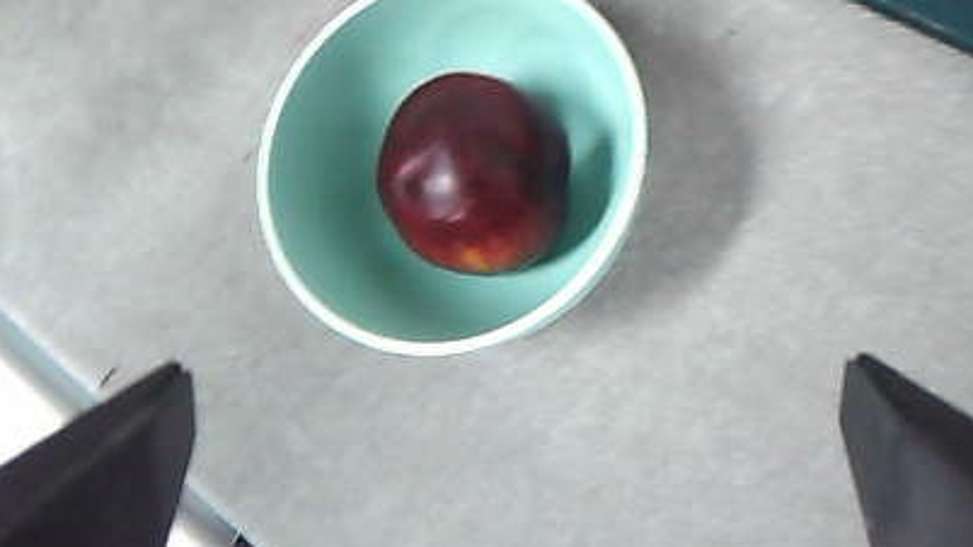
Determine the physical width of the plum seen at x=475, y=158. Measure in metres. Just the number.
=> 0.058
